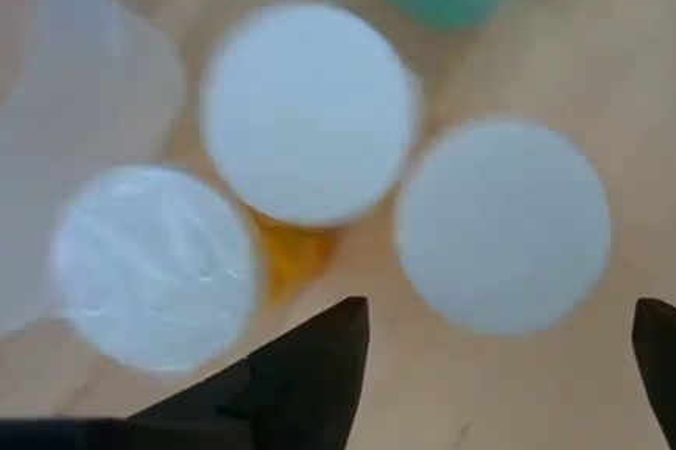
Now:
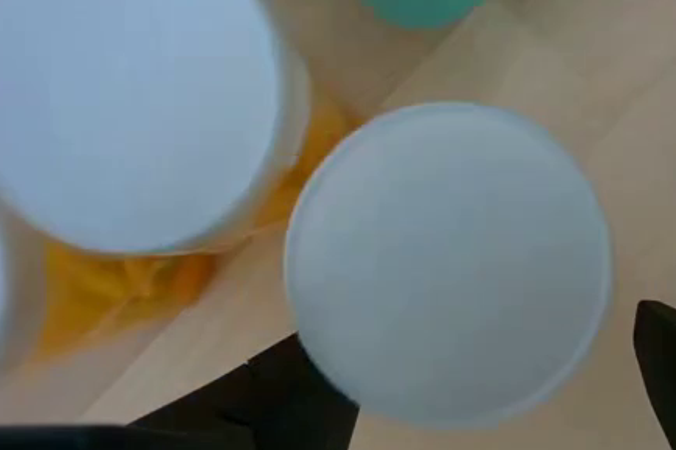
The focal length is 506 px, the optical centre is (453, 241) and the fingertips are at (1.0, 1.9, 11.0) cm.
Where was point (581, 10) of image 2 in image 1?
out of view
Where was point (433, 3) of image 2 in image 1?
[462, 4]
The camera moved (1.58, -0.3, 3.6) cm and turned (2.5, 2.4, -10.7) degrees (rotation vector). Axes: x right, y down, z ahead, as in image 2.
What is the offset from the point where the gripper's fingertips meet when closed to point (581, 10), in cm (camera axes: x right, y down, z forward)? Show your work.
Match in image 1: out of view, so can't triangulate
Estimated depth ≈ 13.7 cm
Right of the camera = (x - centre x) · depth / focal length = (581 - 453) · 13.7 / 506 = 3.5 cm
Down from the camera = (y - centre y) · depth / focal length = (10 - 241) · 13.7 / 506 = -6.3 cm
From the fingertips = (right, down, depth) - fingertips = (3.5, -6.3, 13.7) - (1.0, 1.9, 11.0) = (2.5, -8.2, 2.7) cm
Is that point where the fingertips would close? no
